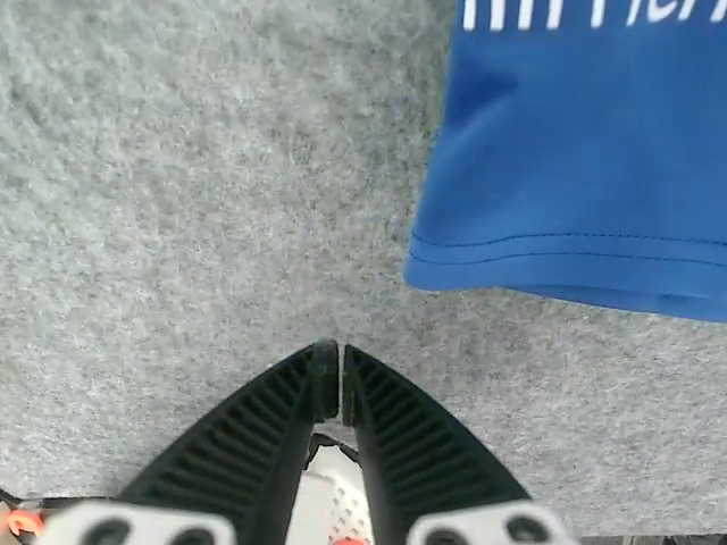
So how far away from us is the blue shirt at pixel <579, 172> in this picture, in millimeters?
Approximately 138 millimeters
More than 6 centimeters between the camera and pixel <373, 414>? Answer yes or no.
Yes
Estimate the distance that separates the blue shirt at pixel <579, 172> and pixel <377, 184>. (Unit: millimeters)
Approximately 70 millimeters
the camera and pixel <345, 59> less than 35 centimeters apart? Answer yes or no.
Yes
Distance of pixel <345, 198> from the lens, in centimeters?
Approximately 18.6 centimeters
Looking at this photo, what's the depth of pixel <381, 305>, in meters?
Approximately 0.212 meters
